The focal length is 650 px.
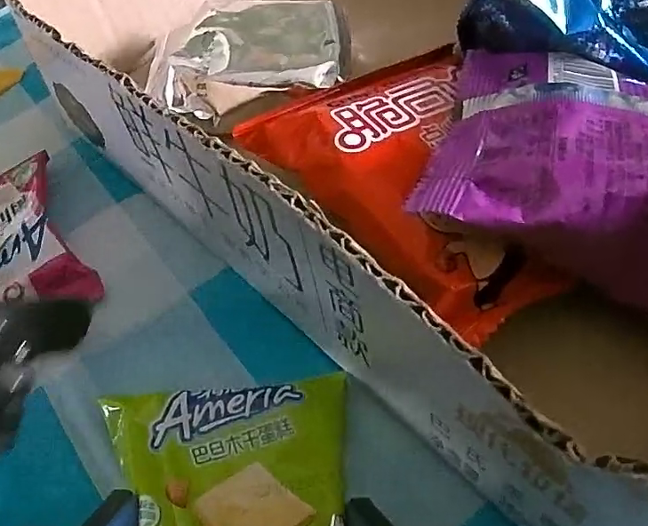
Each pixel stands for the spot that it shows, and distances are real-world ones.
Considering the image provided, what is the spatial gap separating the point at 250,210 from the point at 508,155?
0.065 meters

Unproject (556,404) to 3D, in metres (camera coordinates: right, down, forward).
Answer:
(0.065, 0.037, 0.171)

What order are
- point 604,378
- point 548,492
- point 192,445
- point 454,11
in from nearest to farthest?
1. point 548,492
2. point 192,445
3. point 604,378
4. point 454,11

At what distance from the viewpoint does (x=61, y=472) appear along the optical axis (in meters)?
0.177

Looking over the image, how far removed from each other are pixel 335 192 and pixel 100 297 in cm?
9.1

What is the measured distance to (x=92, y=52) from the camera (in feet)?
0.871

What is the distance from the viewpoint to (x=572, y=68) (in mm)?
181

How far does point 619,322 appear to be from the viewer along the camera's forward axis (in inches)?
7.15

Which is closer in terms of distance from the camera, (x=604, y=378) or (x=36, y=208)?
(x=604, y=378)

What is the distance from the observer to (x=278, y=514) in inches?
5.41

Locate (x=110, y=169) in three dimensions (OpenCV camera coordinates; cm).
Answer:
(-8.6, -4.0, 26.0)

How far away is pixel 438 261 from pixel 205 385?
0.078 metres

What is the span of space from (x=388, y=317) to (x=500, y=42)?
0.377 ft

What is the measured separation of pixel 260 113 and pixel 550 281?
0.116m

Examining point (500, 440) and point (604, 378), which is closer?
point (500, 440)

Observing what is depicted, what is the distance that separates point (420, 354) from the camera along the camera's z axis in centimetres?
13.4

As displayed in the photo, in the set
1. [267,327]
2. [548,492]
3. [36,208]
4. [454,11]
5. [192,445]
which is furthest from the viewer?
[454,11]

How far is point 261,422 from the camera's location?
0.152m

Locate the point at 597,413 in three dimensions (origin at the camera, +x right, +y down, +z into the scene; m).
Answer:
(0.076, 0.039, 0.168)

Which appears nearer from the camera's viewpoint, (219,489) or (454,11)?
(219,489)

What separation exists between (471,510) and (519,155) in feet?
0.296

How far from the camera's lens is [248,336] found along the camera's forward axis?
0.201m

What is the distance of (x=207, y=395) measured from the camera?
15.6 cm
